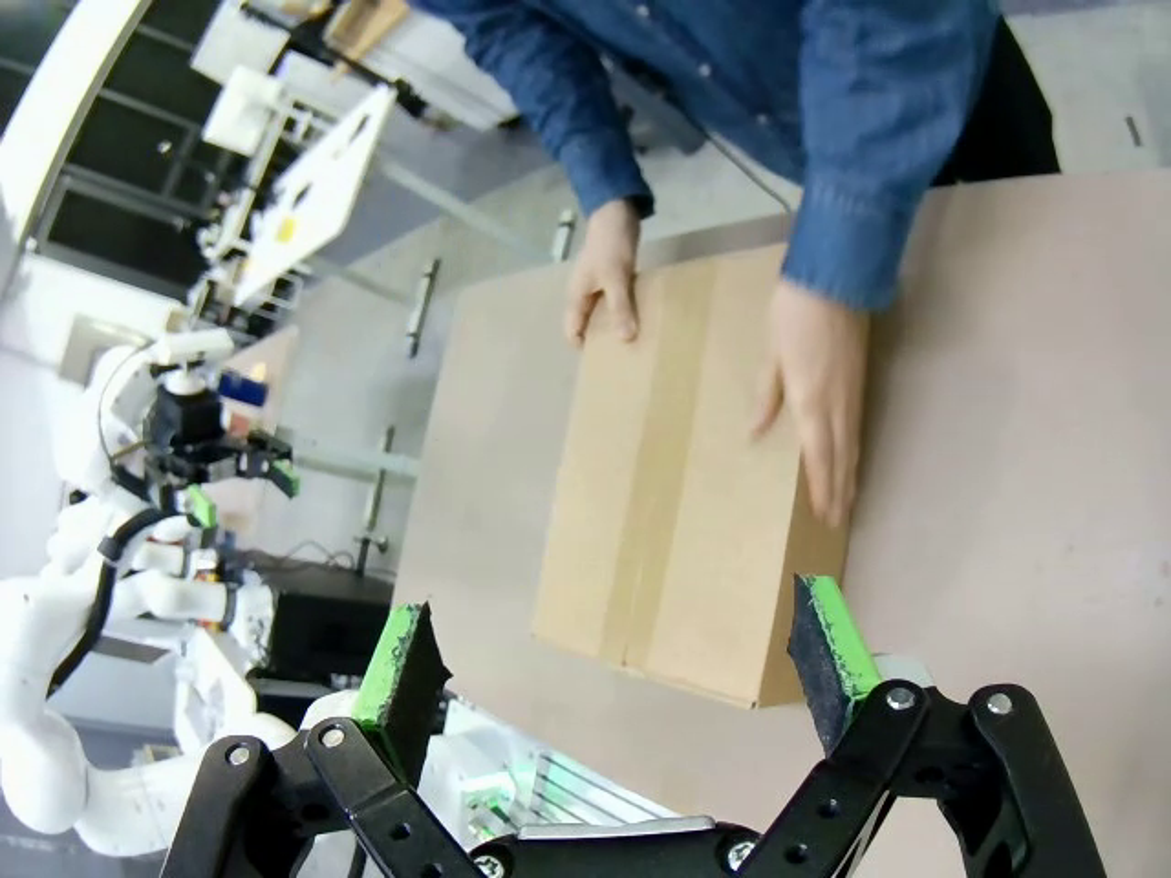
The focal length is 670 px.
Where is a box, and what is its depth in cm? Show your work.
Position in the image: (685, 529)
Edges: (667, 683), (754, 251)
Apparent size = √((754 − 667)² + (683 − 251)²) = 441 px
Actual size ≈ 34.8 cm
Depth = focal length × actual size ÷ apparent size = 670 × 34.8 ÷ 441 = 52.9 cm
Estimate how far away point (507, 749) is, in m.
0.920
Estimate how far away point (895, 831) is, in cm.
41.7
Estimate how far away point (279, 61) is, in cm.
382.8
